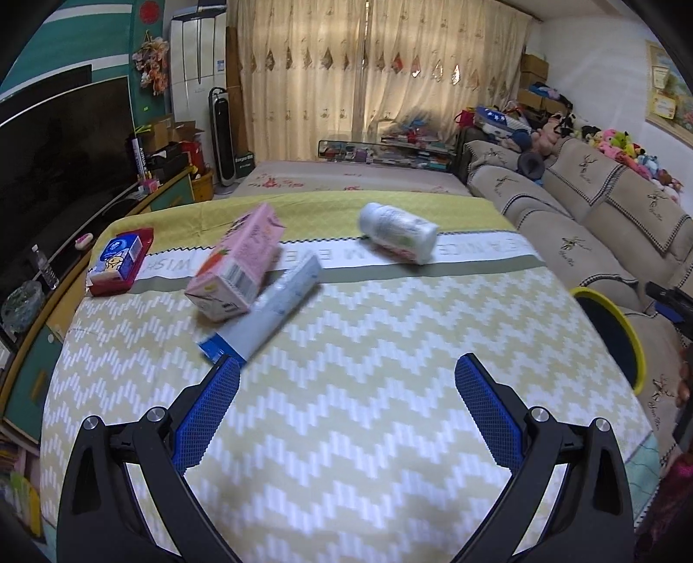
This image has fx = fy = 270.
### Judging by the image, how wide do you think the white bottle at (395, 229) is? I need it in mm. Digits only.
44

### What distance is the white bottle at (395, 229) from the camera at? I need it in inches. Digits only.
10.6

